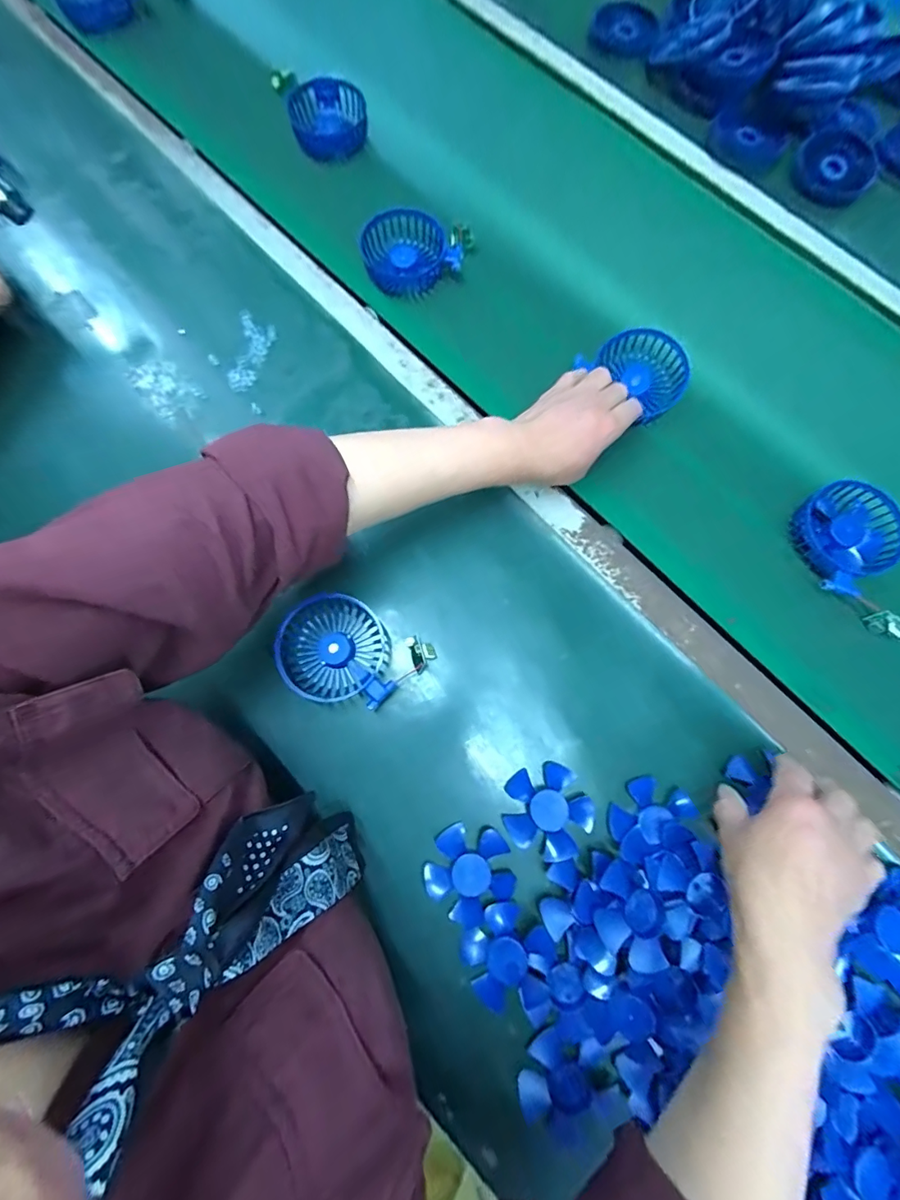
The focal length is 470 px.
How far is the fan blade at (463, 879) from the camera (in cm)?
38.1
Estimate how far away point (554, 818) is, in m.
0.39
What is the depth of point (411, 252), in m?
0.49
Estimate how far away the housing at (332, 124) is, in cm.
54.9
